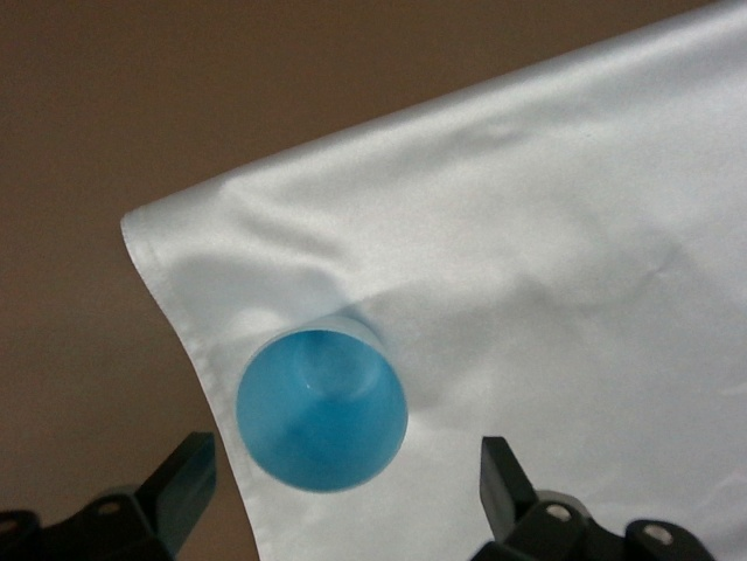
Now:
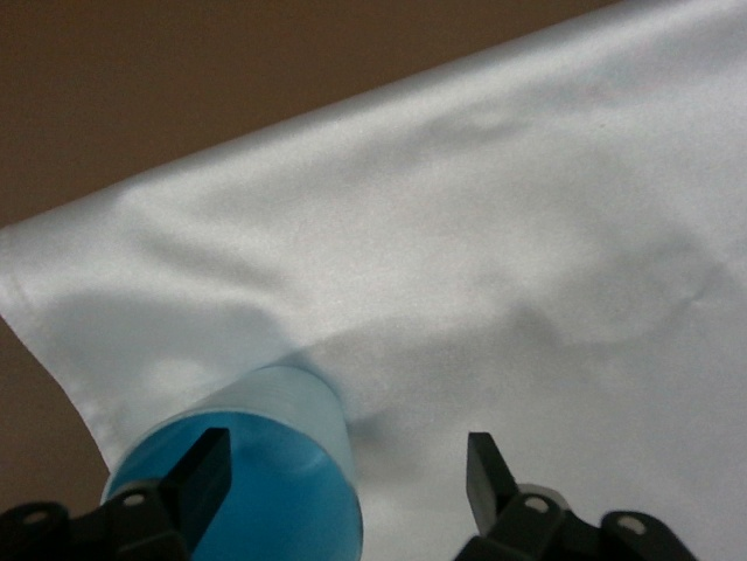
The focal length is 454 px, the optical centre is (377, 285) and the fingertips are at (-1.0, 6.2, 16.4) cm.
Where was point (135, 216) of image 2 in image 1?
[234, 200]
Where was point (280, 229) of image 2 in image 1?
[339, 211]
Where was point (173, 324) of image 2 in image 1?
[258, 282]
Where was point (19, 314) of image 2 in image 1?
[151, 271]
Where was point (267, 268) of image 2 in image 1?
[329, 241]
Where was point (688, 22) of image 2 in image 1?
[655, 57]
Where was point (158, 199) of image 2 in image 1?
[250, 187]
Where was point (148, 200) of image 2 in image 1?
[243, 188]
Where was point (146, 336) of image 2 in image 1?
[238, 290]
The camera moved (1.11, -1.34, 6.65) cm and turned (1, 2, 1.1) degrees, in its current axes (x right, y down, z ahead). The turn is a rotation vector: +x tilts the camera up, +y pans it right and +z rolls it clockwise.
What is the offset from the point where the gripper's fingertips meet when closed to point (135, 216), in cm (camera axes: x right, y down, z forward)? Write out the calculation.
Same point in image 1: (234, 200)
Lens distortion: small
With the camera's turn undone = (234, 200) rotated by (-1, -2, -1.1) degrees = (215, 210)
Parallax in x = 215 - 135 = 80 px
Pixels from centre = 215 - 377 = -162 px
Depth = (focal length * move right - pixels from centre * move ahead) / parallax = (454 * 1.11 - (-162) * 6.65) / 80 = (503.94 - (-1077.3)) / 80 = 1581.24 / 80 = 19.8 cm
Right of the camera = (x - centre x) * depth / focal length = (135 - 377) * 19.8 / 454 = -10.6 cm
Down from the camera = (y - centre y) * depth / focal length = (216 - 285) * 19.8 / 454 = -3.0 cm
Offset = (right, down, depth) - fingertips = (-10.6, -3.0, 19.8) - (-1.0, 6.2, 16.4) = (-9.6, -9.2, 3.4) cm
Between the fingers? no
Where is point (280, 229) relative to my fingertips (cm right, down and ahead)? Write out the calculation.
Same point in image 1: (339, 211)
Lens distortion: small
With the camera's turn undone = (339, 211) rotated by (-1, -2, -1.1) degrees = (322, 220)
Parallax in x = 322 - 280 = 42 px
Pixels from centre = 322 - 377 = -55 px
Depth = (focal length * move right - pixels from centre * move ahead) / parallax = (454 * 1.11 - (-55) * 6.65) / 42 = (503.94 - (-365.75)) / 42 = 869.69 / 42 = 20.7 cm
Right of the camera = (x - centre x) * depth / focal length = (280 - 377) * 20.7 / 454 = -4.4 cm
Down from the camera = (y - centre y) * depth / focal length = (229 - 285) * 20.7 / 454 = -2.6 cm
Offset = (right, down, depth) - fingertips = (-4.4, -2.6, 20.7) - (-1.0, 6.2, 16.4) = (-3.4, -8.8, 4.3) cm
Between the fingers? no
